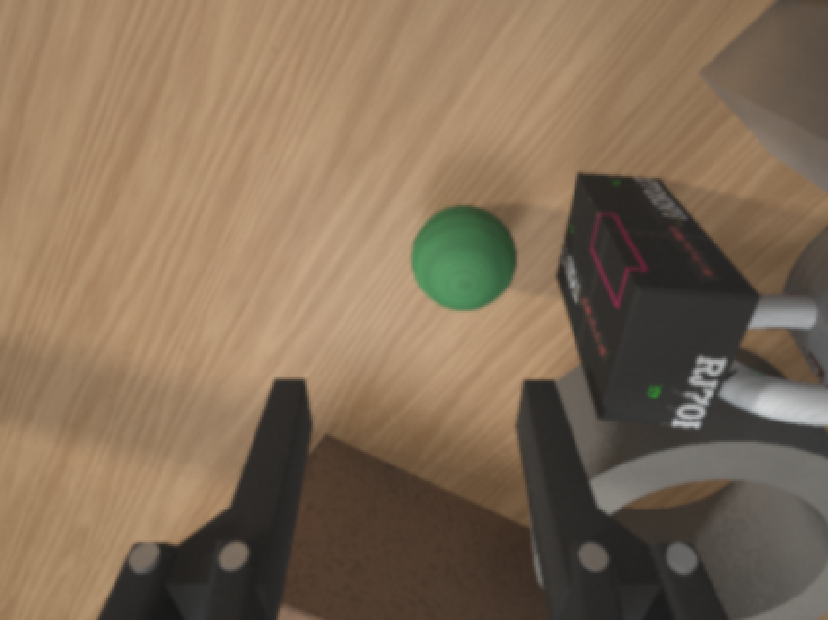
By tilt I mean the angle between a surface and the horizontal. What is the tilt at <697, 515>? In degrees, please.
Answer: 90
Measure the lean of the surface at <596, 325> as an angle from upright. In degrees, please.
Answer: 0
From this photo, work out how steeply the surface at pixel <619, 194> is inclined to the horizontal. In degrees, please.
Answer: 90
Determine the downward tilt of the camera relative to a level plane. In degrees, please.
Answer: 56
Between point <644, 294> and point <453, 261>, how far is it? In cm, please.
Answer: 6
